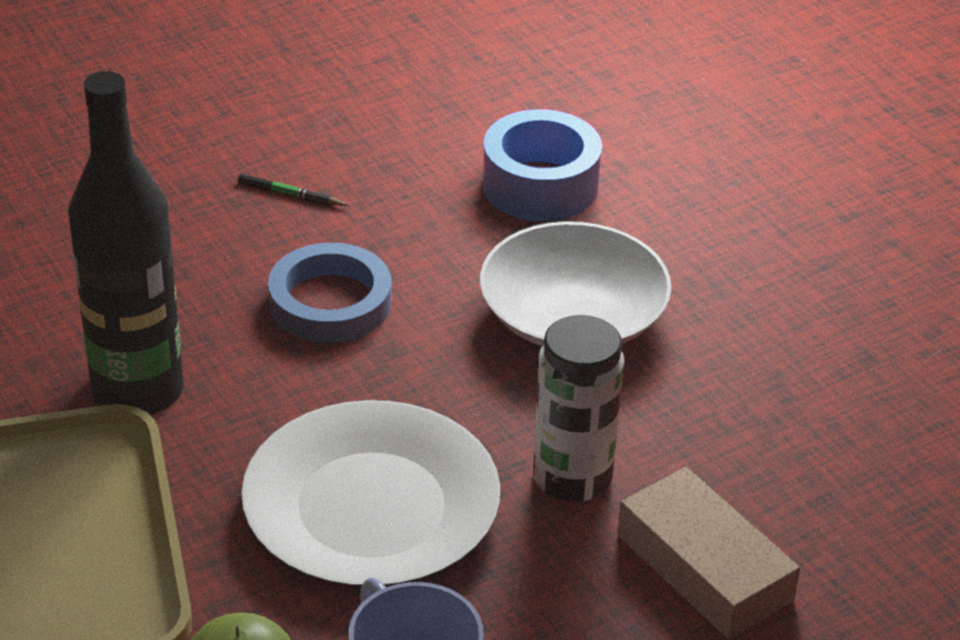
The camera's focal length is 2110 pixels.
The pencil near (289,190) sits 1.93 m from the camera.
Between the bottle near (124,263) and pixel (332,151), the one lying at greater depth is pixel (332,151).
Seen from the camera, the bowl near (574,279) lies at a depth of 1.85 m.
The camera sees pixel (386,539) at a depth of 1.61 m.
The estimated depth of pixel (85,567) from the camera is 1.58 m.
